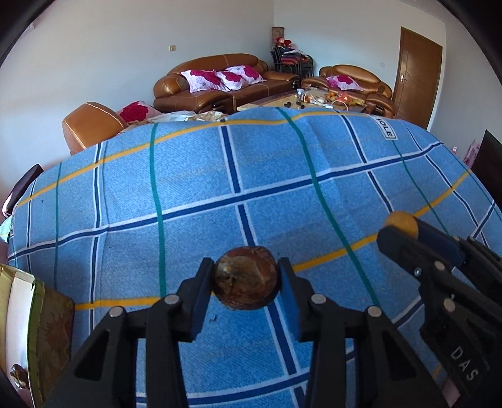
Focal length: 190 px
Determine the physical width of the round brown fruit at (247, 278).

Close to 1.4 inches.

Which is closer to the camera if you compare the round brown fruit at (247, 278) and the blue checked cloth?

Pretty sure it's the round brown fruit.

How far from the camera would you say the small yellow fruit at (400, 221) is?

Roughly 3.6 inches from the viewpoint.

